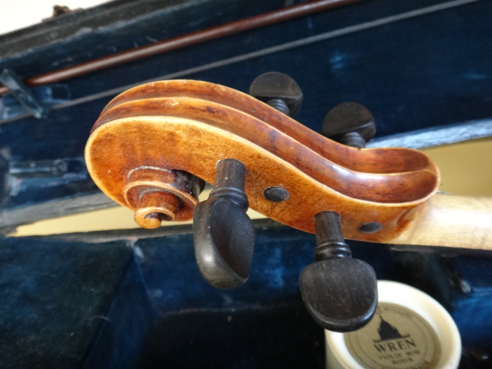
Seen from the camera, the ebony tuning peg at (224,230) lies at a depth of 0.12 m.
